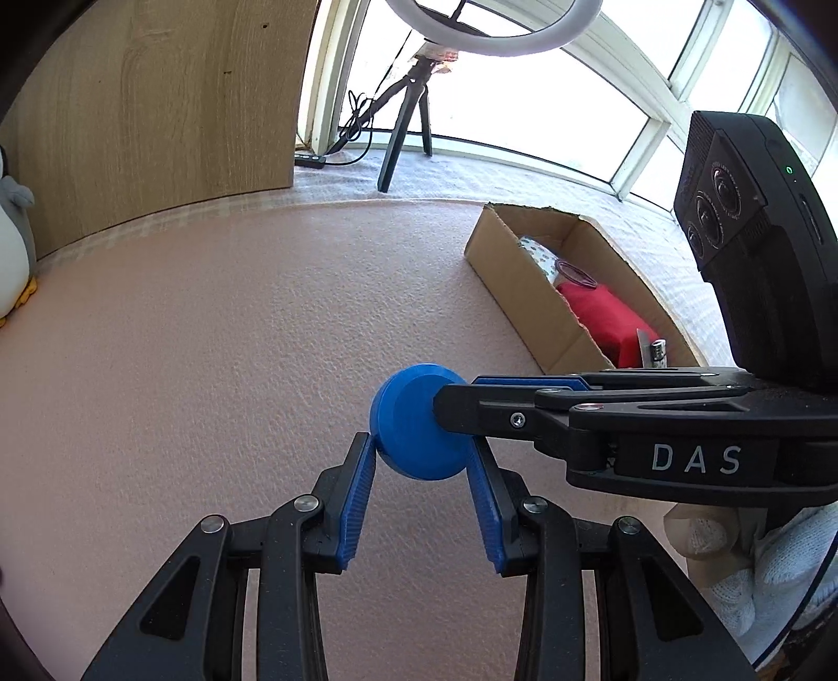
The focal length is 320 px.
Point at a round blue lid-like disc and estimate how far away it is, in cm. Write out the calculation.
Location: (411, 443)
Edge pixels: (413, 366), (425, 480)
Size in the image = sqrt((425 - 413)**2 + (480 - 366)**2) = 115 px
Physical size ~ 4.6 cm
Distance = focal length * physical size / size in the image = 320 * 4.6 / 115 = 12.8 cm
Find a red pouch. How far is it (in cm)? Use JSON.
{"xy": [612, 322], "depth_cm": 25.1}
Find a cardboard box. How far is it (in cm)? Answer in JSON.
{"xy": [539, 313], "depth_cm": 24.5}
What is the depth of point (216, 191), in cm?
28.0
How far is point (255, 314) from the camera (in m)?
0.217
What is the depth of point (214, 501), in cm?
14.1
